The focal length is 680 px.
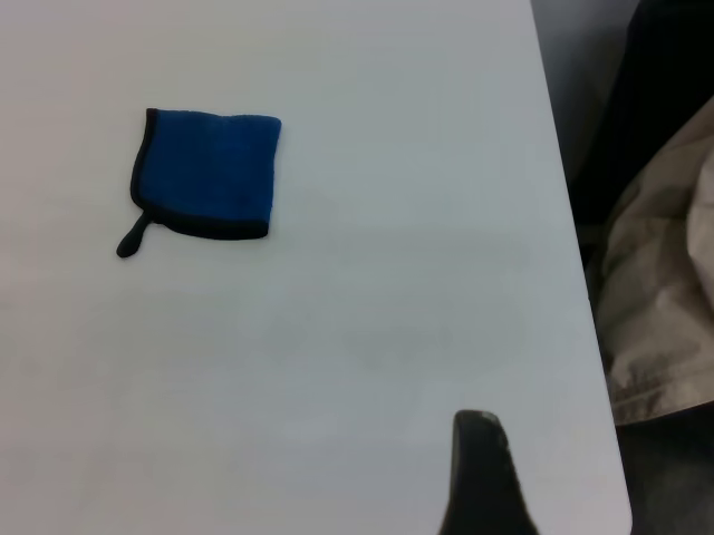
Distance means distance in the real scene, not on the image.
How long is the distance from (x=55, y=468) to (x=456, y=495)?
0.419 meters

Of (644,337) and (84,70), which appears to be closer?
(84,70)

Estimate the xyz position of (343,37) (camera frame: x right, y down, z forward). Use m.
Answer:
(-0.008, -0.227, 0.656)

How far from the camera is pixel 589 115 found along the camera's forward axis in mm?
1050

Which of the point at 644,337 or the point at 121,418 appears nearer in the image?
the point at 121,418

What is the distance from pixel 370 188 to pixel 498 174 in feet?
0.366

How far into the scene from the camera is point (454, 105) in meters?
0.621

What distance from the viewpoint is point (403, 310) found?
0.517 m

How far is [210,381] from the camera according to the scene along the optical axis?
48.1 centimetres

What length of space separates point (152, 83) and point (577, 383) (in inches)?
17.39

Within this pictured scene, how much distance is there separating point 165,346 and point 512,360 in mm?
253

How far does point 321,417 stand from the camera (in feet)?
1.552

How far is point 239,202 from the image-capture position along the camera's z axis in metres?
0.549

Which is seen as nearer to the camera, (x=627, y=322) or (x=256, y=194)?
(x=256, y=194)

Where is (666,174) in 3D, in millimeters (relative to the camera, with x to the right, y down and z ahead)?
(341, -107, 741)

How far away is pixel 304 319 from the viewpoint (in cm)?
50.8

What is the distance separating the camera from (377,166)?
583 mm
